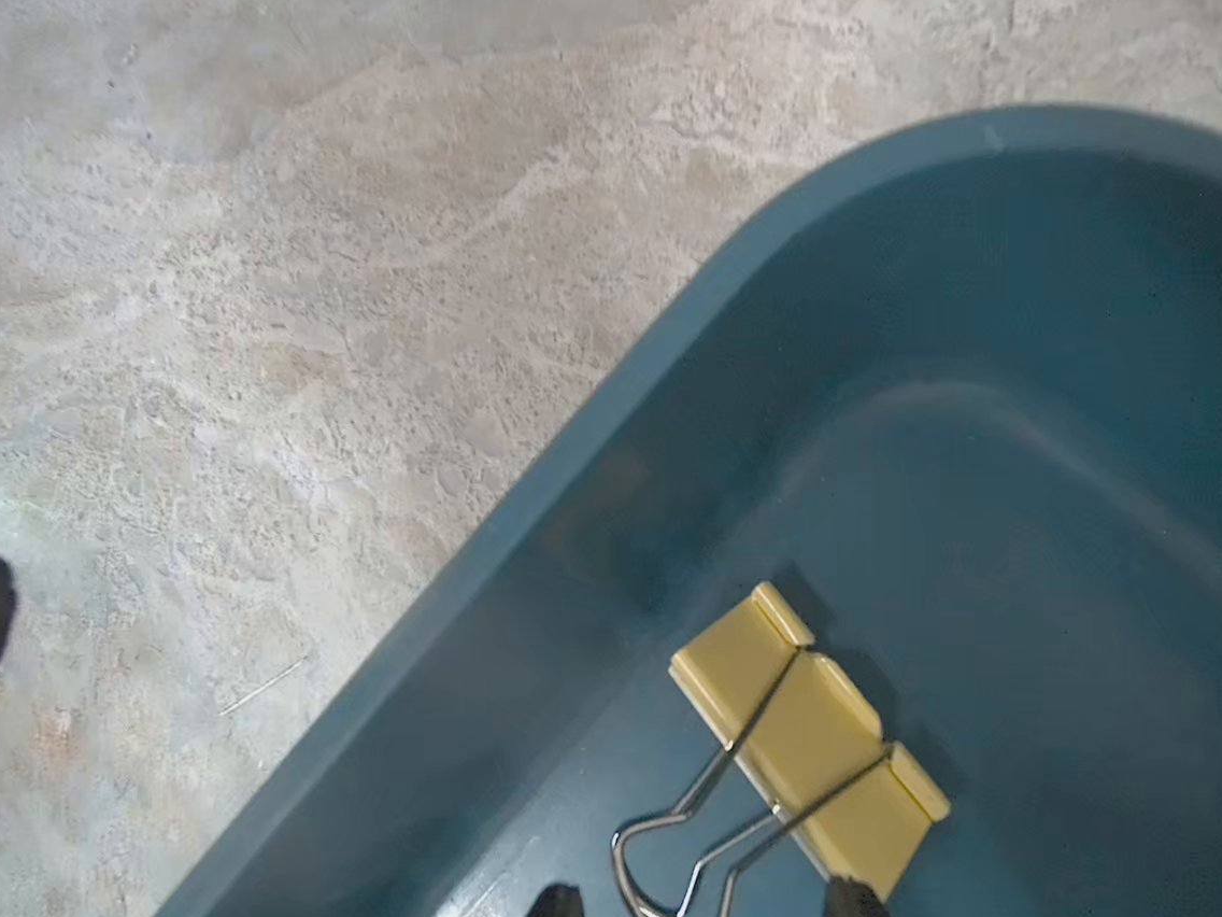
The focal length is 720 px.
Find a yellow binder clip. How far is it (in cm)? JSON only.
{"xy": [794, 725], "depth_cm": 13.4}
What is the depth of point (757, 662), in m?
0.135
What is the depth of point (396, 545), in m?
0.163
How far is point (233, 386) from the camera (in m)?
0.174
